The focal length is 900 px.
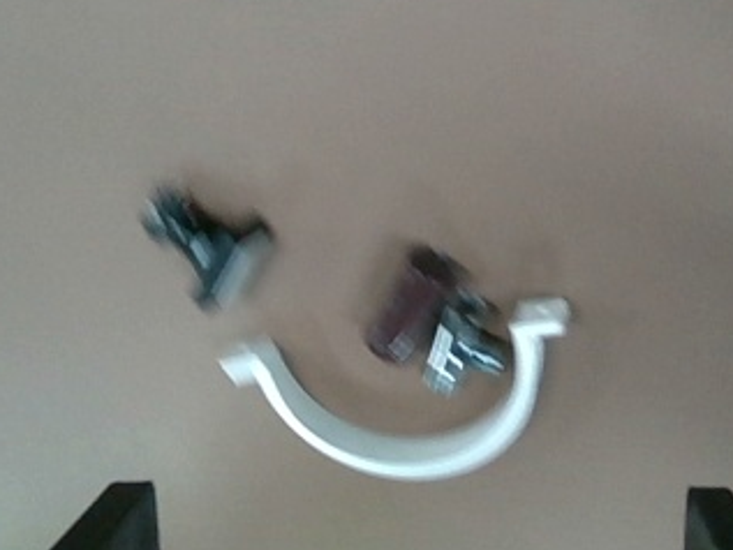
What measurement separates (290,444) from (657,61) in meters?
0.324

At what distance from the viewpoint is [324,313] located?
0.520 m

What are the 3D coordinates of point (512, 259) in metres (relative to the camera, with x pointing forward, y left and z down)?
(0.472, -0.078, -0.008)

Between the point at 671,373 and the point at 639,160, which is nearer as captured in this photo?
the point at 639,160

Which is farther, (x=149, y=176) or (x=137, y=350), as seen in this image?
(x=137, y=350)

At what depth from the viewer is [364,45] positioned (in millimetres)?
436

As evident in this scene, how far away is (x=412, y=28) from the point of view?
0.425 m

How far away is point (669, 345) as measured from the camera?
0.471 metres

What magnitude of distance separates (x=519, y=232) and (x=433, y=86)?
0.089 meters

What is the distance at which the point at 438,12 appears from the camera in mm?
418

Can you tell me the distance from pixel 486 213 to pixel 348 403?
155 mm

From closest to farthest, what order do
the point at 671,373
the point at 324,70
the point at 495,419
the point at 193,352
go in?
the point at 324,70 < the point at 671,373 < the point at 495,419 < the point at 193,352

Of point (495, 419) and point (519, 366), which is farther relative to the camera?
point (495, 419)

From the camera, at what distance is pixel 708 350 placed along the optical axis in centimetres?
46.6

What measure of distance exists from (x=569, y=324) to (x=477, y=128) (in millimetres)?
121

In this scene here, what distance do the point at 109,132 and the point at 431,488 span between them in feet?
0.924

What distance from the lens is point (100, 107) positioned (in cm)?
49.4

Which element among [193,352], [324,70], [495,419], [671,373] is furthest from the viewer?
[193,352]

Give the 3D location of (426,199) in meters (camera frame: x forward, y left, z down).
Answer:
(0.468, -0.032, -0.040)

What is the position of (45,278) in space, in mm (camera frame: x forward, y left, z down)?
(561, 189, 1)

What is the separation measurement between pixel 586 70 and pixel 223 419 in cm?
31.4

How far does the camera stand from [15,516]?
0.672 m

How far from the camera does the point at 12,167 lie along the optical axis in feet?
1.731
